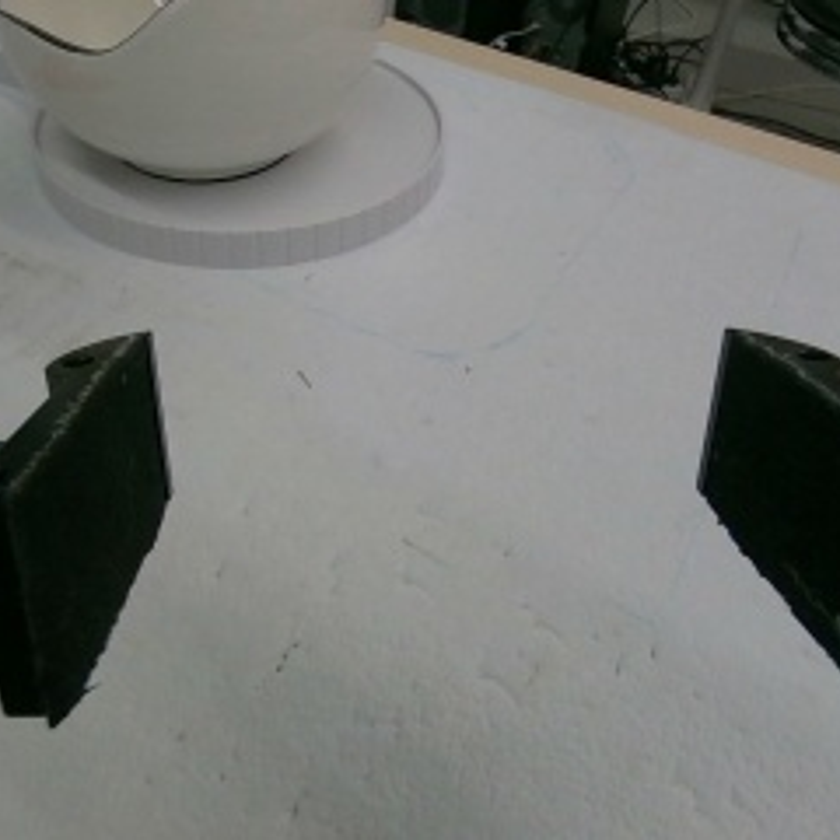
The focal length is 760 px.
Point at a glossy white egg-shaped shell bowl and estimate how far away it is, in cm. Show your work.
Location: (197, 85)
Edges: (29, 89), (351, 89)
Span in the image = 351 − 29 = 322 px
Actual span ≈ 10.7 cm
Distance from the camera = focal length × actual span / span in the image = 760 × 10.7 / 322 = 25.3 cm
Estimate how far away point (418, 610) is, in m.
0.185
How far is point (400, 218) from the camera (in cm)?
29.0
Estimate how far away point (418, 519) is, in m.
0.203
